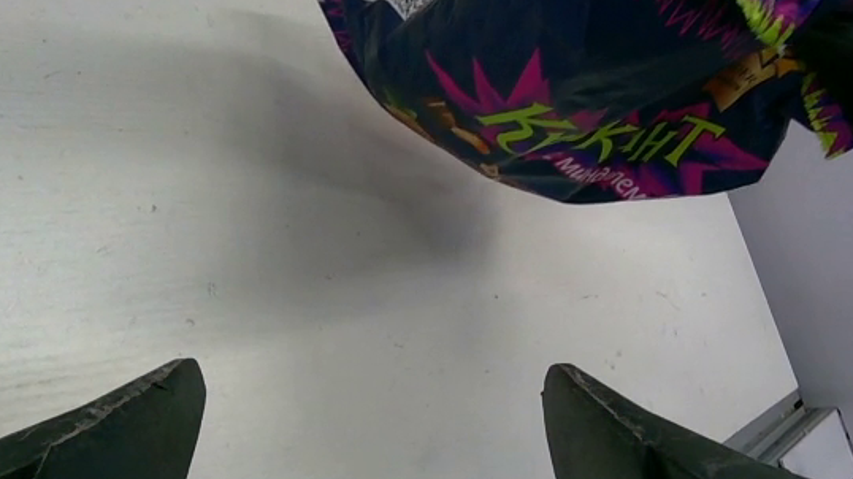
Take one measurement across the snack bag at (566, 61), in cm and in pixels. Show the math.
Real size ≈ 20.0 cm
Edge pixels: (349, 61), (799, 61)
Apparent size = 799 − 349 = 450 px
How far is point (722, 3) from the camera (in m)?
0.178
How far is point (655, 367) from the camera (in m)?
0.513
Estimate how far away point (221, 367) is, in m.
0.284
